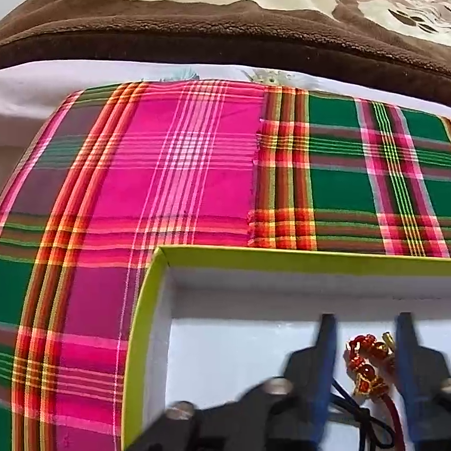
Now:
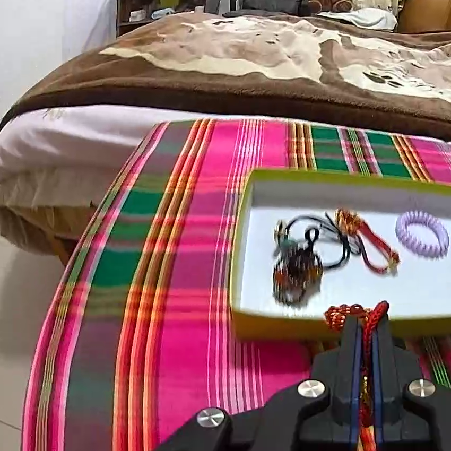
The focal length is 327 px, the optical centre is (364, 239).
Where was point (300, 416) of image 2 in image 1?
on the gripper
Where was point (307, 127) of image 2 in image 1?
[302, 95]
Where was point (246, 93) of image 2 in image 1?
[218, 30]
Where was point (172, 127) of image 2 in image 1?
[81, 103]
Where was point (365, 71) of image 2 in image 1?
[391, 8]
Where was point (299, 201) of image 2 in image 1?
[270, 303]
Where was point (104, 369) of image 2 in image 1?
out of view
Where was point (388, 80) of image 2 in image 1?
[419, 22]
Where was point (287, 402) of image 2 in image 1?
on the gripper
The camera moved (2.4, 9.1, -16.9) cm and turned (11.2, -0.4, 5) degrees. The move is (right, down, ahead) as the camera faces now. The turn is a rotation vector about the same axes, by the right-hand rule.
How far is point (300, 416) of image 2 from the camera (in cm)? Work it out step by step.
In image 1: it moves with the camera, so can't triangulate
Depth ~ 7.0 cm
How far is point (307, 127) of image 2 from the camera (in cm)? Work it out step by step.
In image 1: (302, 95)
Lens distortion: too large to triangulate
Depth ~ 40.8 cm
